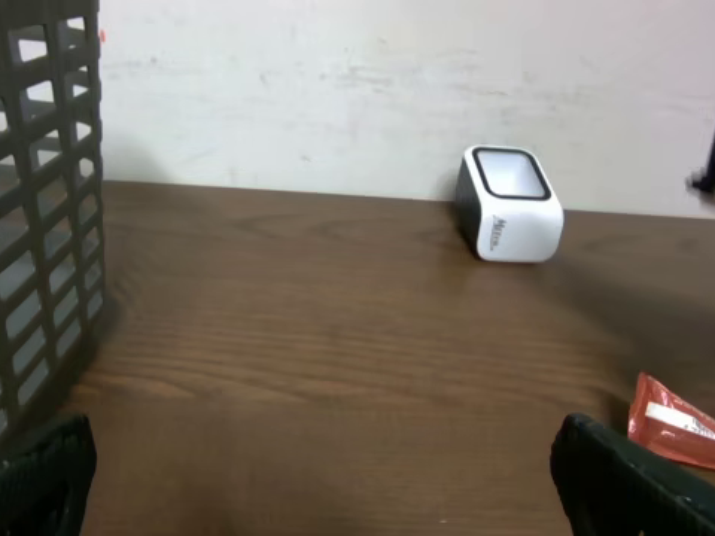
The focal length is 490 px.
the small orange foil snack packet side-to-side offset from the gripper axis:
Right by 216 millimetres.
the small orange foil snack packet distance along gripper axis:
153 millimetres.
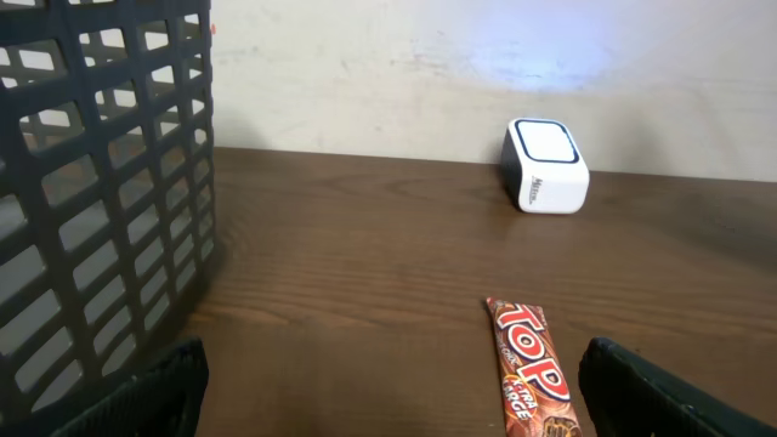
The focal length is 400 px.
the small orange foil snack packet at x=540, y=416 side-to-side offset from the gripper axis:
Right by 96 millimetres.
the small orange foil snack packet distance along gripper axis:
99 millimetres.
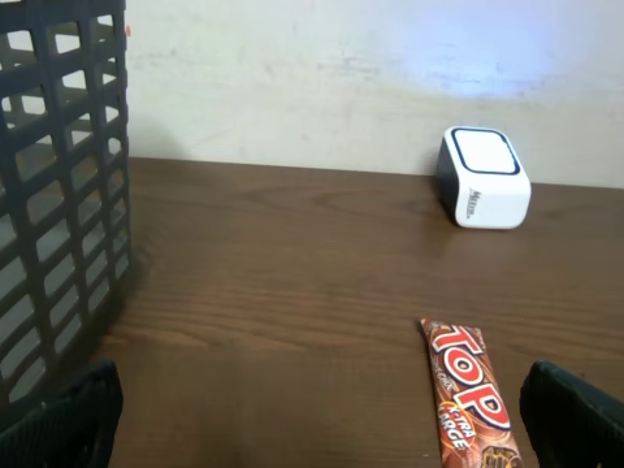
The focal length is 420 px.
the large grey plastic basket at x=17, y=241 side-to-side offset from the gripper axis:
Left by 136 millimetres.
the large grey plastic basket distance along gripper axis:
97 millimetres.
